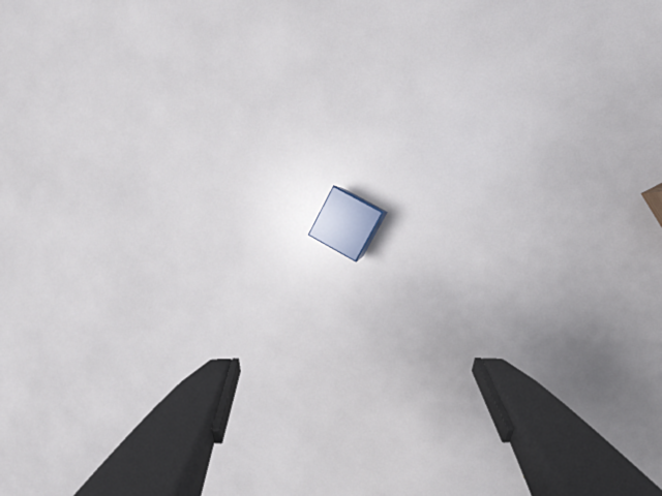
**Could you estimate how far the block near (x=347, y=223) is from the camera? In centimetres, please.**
The block near (x=347, y=223) sits about 23.9 cm away.

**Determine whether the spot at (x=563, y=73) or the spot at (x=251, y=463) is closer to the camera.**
Should be the spot at (x=563, y=73).

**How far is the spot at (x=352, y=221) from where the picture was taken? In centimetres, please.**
23.8 cm, roughly.

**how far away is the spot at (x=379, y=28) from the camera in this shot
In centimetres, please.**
I'd say 25.8 cm.

